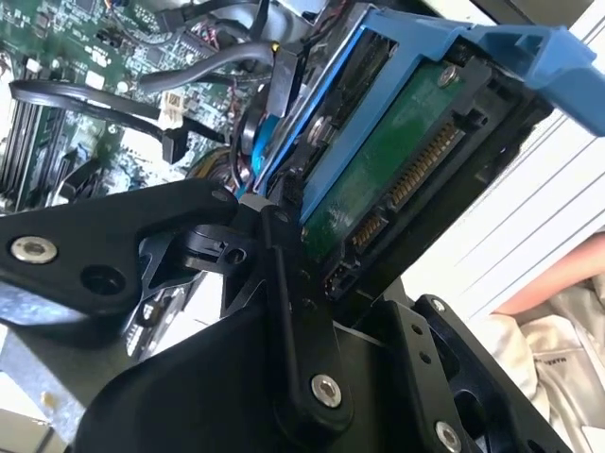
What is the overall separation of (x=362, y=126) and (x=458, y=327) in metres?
0.068

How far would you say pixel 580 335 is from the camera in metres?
0.578

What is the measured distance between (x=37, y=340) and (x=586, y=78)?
4.27 inches

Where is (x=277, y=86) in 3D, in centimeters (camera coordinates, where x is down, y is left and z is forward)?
(-4.8, 0.8, 12.7)

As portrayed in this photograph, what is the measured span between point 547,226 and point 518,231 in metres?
0.031

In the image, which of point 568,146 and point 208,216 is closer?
point 208,216

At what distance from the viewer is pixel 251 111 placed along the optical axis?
22.8cm

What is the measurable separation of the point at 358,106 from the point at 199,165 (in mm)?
179

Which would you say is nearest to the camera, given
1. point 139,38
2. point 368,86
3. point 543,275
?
point 368,86

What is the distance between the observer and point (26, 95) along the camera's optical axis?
18.6 centimetres

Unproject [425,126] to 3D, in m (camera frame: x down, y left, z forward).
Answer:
(-0.025, -0.031, 0.093)

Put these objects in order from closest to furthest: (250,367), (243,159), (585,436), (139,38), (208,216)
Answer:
(250,367), (208,216), (243,159), (139,38), (585,436)

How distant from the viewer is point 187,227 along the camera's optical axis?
94mm

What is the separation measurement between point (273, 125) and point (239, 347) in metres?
0.184

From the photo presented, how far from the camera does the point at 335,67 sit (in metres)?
0.171

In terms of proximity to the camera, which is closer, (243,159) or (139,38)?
(243,159)

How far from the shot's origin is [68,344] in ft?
0.205

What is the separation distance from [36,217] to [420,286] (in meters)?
0.440

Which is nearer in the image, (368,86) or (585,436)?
(368,86)

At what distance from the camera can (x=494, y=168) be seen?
85 mm

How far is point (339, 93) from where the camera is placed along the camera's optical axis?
154mm

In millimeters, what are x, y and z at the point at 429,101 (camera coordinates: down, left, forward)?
(-32, -33, 95)

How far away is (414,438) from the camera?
6.6 cm
